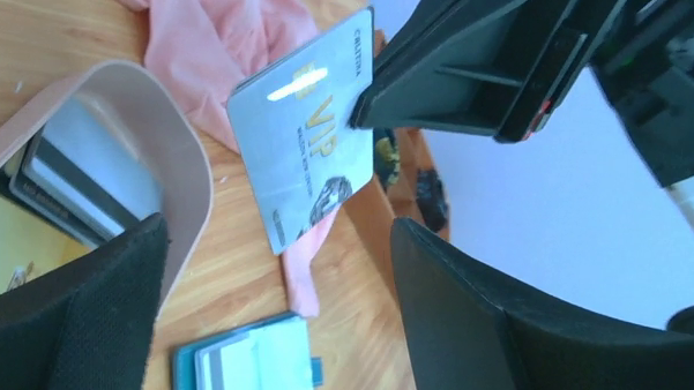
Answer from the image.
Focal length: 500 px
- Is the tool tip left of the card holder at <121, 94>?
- No
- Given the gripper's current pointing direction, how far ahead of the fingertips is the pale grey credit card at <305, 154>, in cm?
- About 2.7 cm
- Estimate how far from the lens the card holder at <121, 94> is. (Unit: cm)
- About 26.2 cm
